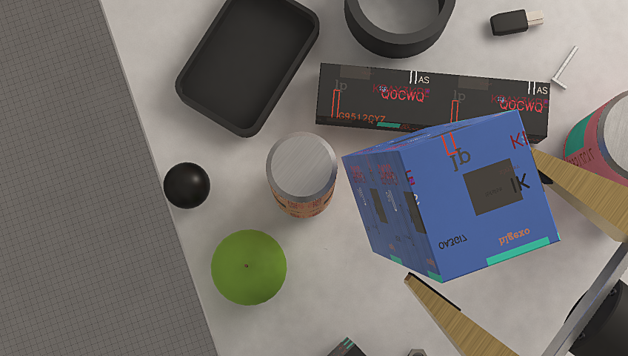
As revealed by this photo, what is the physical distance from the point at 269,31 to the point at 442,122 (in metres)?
0.175

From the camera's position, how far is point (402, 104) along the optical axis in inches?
32.03

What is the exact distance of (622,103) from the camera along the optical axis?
74.0 cm

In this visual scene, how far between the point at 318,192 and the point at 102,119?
110.3cm

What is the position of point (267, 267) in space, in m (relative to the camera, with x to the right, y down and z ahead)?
(-0.037, 0.072, 0.778)

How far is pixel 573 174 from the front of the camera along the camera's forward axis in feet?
1.974

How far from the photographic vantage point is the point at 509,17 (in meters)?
0.850

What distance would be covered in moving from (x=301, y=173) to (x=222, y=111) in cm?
16.6

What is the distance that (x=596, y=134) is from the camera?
2.434 ft

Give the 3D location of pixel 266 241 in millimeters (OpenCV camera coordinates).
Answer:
(-39, 52, 788)

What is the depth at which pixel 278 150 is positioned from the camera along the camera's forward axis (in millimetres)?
710

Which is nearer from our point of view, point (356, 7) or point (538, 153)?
point (538, 153)

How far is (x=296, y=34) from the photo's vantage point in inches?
33.71

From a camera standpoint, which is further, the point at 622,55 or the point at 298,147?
the point at 622,55

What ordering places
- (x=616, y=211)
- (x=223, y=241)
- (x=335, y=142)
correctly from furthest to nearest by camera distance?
(x=335, y=142)
(x=223, y=241)
(x=616, y=211)

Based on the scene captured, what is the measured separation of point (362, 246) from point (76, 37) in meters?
1.081

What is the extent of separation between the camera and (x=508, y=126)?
0.503 metres
